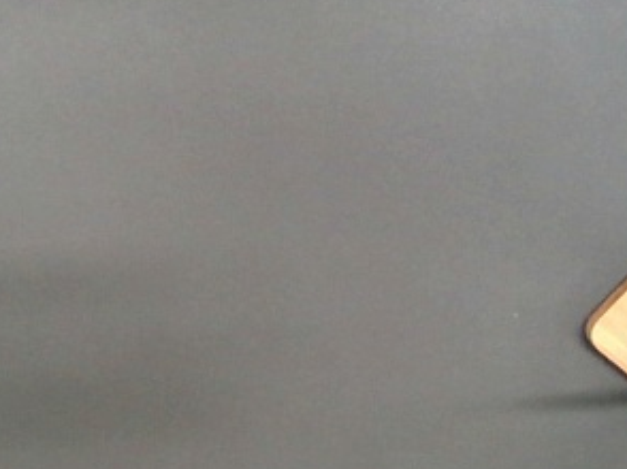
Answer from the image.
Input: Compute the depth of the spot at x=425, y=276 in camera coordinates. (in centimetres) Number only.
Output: 53.6
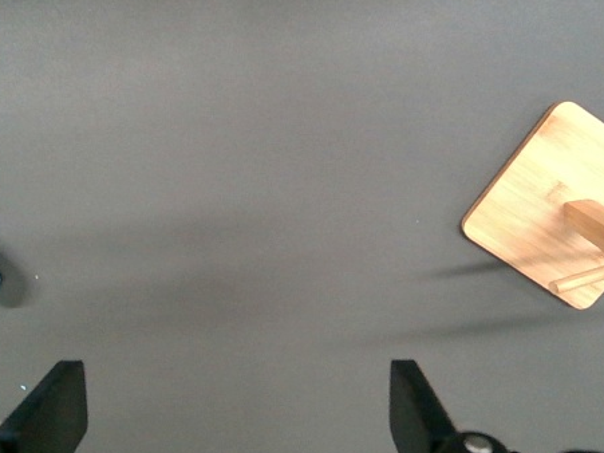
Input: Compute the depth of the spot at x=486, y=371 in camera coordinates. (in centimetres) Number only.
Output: 60.0
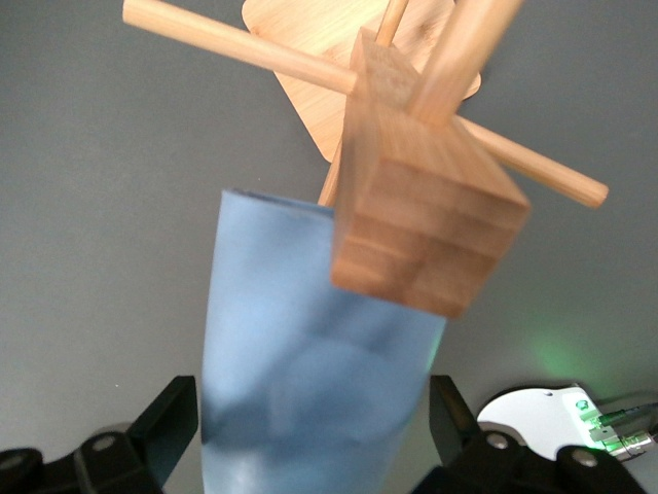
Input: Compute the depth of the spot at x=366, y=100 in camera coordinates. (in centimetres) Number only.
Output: 9.2
